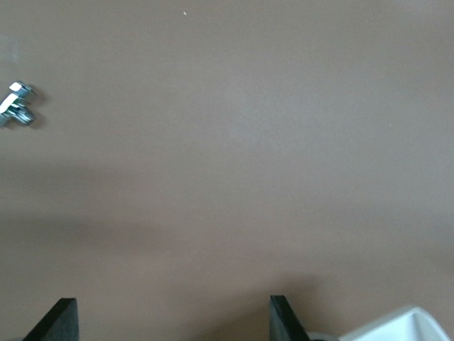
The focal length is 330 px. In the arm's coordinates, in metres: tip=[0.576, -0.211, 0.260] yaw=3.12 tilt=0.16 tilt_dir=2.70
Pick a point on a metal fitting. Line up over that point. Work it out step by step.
Metal fitting: pixel (12, 104)
Where the gripper would land: (158, 198)
Offset right in the image ≈ -0.164 m
Offset up in the image ≈ 0.120 m
Image right, in the arm's axes = (cos(yaw), sin(yaw)) = (cos(3.12), sin(3.12)) = (-1.000, 0.022)
Image up, in the arm's axes = (-sin(yaw), cos(yaw)) = (-0.022, -1.000)
Move = offset right × image right + offset up × image up = -0.164 × (-1.000, 0.022) + 0.120 × (-0.022, -1.000) = (0.161, -0.124) m
Target = tip + move = (0.576, -0.211) + (0.161, -0.124) = (0.737, -0.335) m
Distance to move = √(0.161² + (-0.124)²) = 0.203 m
Lined up already (within 0.02 m)? 0.203 ≥ 0.02, so no
